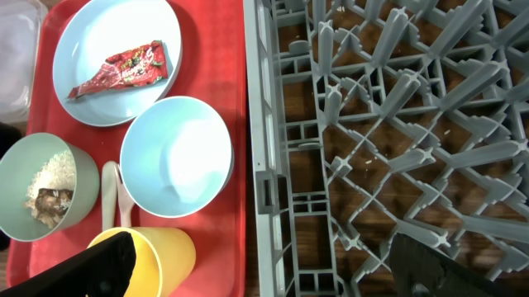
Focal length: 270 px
**For the gripper to distance itself from the grey pegged plastic rack at (494, 48), does it need to move left or right?
A) right
B) left**
B

**Would a leftward move of the gripper carry it toward the pale green bowl at (39, 145)?
A) Yes
B) No**
A

**The yellow cup stays where it is. Does the pale green bowl at (39, 145) need to be moved left or right to reach it?
A) left
B) right**
B

**If the gripper moves 15 cm forward, will its fingertips undershoot the pale green bowl at (39, 145)?
A) Yes
B) No**
A

**Where is the yellow cup vertically in the frame compared to the pale green bowl at (39, 145), up or down?
A) up
B) down**
B

**in the photo, does the grey pegged plastic rack at (494, 48) have to go down or up to get to the pale green bowl at (39, 145)?
A) down
B) up**
A

